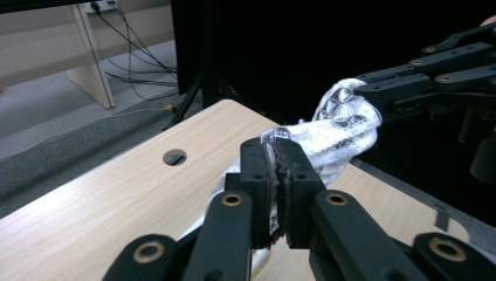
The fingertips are 31 cm off the table.
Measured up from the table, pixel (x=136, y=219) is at 0 cm.
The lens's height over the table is 39 cm.
